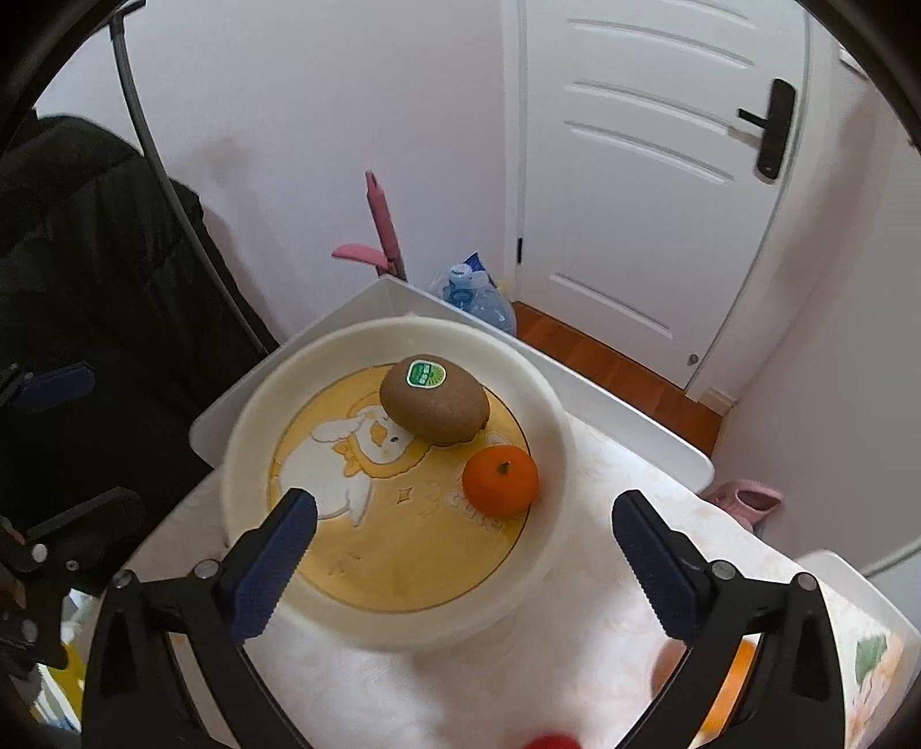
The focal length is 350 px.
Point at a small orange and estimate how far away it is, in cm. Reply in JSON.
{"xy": [500, 479], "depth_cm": 16.6}
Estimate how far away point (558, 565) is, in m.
0.17
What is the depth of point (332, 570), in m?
0.17
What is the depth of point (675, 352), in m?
1.04
